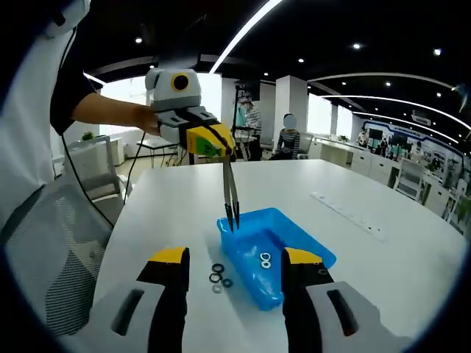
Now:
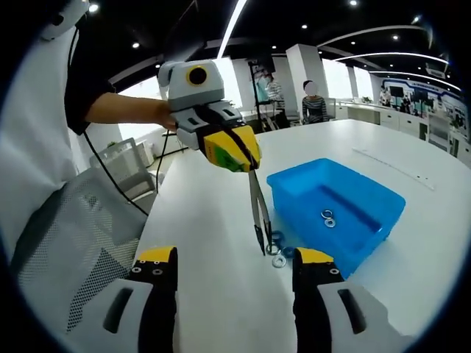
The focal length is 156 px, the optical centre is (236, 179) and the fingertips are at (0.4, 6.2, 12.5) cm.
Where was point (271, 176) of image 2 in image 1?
[221, 220]
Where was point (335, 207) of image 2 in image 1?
[273, 252]
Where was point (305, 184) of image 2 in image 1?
[252, 229]
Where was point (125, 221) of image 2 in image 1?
[88, 225]
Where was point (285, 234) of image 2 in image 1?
[226, 268]
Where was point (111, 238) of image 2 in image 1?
[75, 240]
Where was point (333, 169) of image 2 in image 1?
[279, 219]
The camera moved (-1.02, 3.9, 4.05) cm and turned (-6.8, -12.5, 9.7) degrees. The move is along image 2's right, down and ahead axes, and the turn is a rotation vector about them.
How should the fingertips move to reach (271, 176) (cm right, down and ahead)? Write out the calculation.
Same point in image 1: (221, 220)
Lens distortion: too large to triangulate
Depth ≈ 22.0 cm
Right of the camera ≈ 5.1 cm
Down from the camera ≈ -0.5 cm
Offset = (right, down, depth) − fingertips = (5.1, -0.5, 22.0) − (0.4, 6.2, 12.5) = (4.7, -6.7, 9.5) cm
Between the fingers? no
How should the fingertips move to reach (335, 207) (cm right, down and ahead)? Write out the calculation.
Same point in image 1: (273, 252)
Lens distortion: too large to triangulate
Depth ≈ 19.7 cm
Right of the camera ≈ 14.8 cm
Down from the camera ≈ 4.2 cm
Offset = (right, down, depth) − fingertips = (14.8, 4.2, 19.7) − (0.4, 6.2, 12.5) = (14.4, -2.0, 7.2) cm
Between the fingers? no
